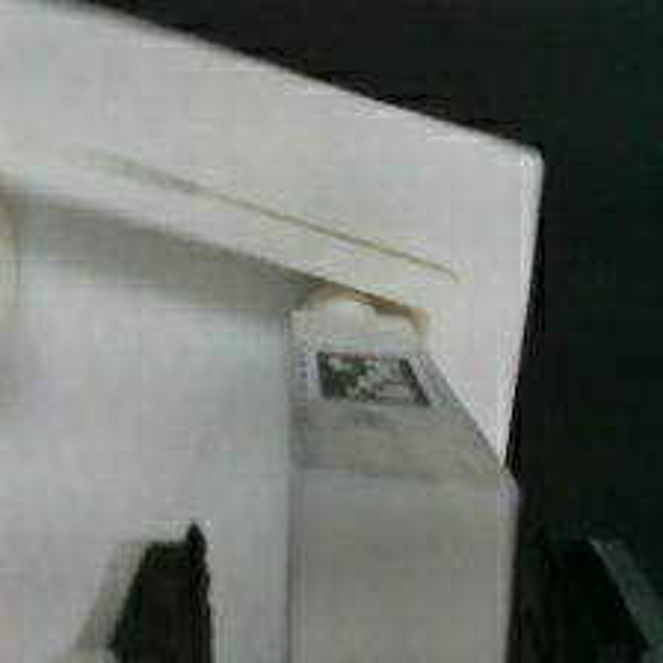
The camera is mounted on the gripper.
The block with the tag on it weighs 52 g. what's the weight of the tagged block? 52 g
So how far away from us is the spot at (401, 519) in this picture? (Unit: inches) Around 2.7 in.
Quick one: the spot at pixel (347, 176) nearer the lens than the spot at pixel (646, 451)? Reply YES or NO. YES.
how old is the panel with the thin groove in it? Can't tell its age from a photo.
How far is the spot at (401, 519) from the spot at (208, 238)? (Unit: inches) Around 2.9 in, point to point.
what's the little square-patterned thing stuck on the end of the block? It's a printed fiducial marker, the kind used for visual tracking.
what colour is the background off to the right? nearly black
